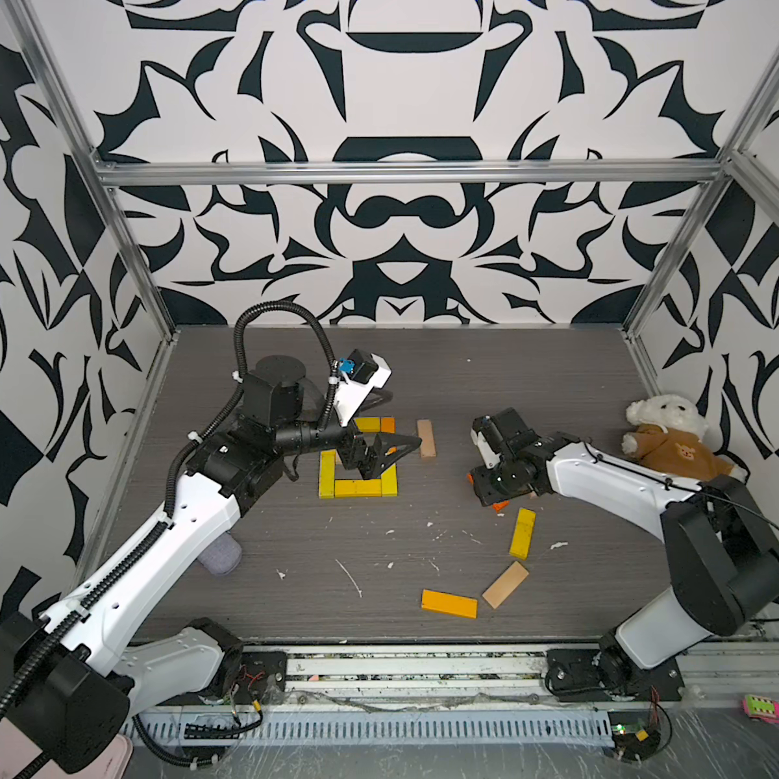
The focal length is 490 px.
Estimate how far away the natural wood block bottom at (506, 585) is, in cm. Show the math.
Physical size ≈ 8.9 cm
Endpoints: (488, 603), (524, 567)
Apparent size = √((524 - 488)² + (603 - 567)²) = 51 px
Depth = focal length × physical size / apparent size = 490 × 8.9 / 51 = 85.5 cm
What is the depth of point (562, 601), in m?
0.828
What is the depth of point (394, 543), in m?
0.896
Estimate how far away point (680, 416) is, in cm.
95.2
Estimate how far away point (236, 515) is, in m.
0.515
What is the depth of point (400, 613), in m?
0.822
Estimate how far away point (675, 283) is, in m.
1.125
